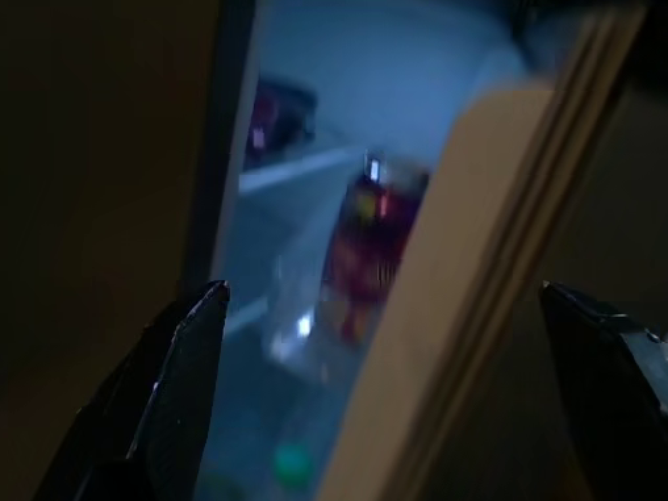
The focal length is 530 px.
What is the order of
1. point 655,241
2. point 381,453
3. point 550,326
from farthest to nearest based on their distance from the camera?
1. point 381,453
2. point 655,241
3. point 550,326

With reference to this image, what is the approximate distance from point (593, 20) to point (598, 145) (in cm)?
4.1

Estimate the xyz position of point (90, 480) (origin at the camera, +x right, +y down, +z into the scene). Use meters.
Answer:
(-0.030, 0.028, 0.064)

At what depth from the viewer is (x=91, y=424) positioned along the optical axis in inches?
2.77

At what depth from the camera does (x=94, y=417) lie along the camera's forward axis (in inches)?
2.79

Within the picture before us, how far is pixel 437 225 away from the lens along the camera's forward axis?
24.9cm

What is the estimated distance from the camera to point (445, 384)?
9.69 inches

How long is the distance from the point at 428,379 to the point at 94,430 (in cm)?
20.2

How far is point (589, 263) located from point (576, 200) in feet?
0.089

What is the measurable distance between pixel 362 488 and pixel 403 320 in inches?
4.32

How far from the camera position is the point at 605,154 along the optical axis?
178 mm

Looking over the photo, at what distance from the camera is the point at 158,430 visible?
0.072m

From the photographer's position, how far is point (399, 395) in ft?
0.905

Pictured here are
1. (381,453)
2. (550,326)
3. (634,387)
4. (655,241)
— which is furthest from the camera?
(381,453)

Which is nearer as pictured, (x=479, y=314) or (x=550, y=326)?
(x=550, y=326)

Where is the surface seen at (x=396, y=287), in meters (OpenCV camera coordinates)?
(0.034, 0.020, 0.283)

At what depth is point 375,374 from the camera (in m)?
0.301

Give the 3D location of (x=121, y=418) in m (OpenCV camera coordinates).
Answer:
(-0.028, 0.022, 0.070)

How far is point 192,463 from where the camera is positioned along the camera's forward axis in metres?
0.084

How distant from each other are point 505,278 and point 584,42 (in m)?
0.092

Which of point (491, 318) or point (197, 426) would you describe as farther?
point (491, 318)

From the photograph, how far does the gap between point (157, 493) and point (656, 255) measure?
191mm
